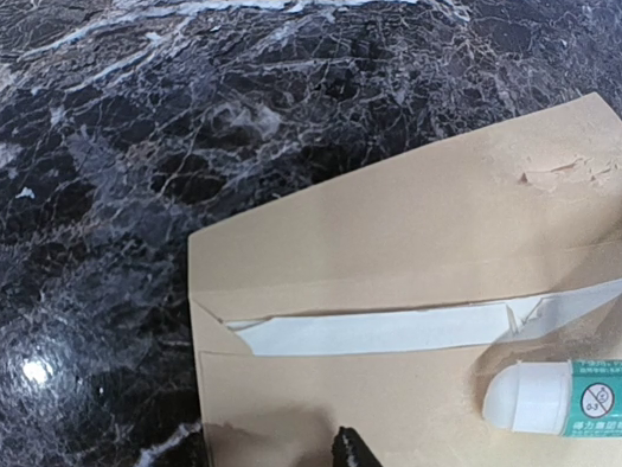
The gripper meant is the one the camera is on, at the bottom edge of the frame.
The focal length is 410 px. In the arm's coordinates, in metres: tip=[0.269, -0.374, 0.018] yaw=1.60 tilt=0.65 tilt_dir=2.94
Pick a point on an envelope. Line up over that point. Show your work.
Envelope: pixel (514, 213)
Spot straight below the gripper: (271, 444)
Error right in the picture ≈ 0.080 m
Error up in the picture ≈ 0.062 m
Picture right, in the arm's axes = (cos(yaw), sin(yaw)) = (cos(1.60), sin(1.60)) = (-0.029, 1.000)
Picture up, in the arm's axes = (-sin(yaw), cos(yaw)) = (-1.000, -0.029)
Move = error right × picture right + error up × picture up = 0.080 × (-0.029, 1.000) + 0.062 × (-1.000, -0.029) = (-0.064, 0.078) m
Goal = tip + move = (0.269, -0.374) + (-0.064, 0.078) = (0.205, -0.296) m
Distance to move = √((-0.064)² + 0.078²) = 0.101 m
Lined up to begin with (within 0.02 m)? 0.101 ≥ 0.02, so no
